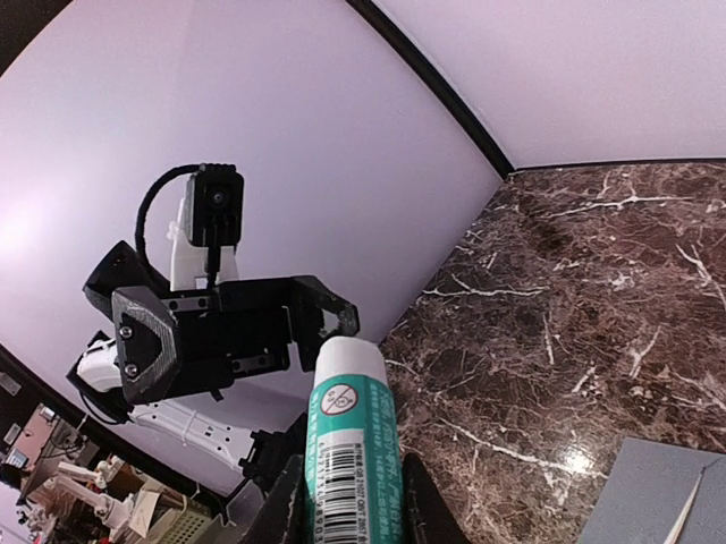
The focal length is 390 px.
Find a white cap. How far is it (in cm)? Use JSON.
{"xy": [344, 356], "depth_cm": 10.7}
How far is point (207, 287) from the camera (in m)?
0.253
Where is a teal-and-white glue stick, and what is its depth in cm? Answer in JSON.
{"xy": [354, 478], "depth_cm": 7.1}
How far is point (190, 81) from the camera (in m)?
0.607
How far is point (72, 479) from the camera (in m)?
0.915
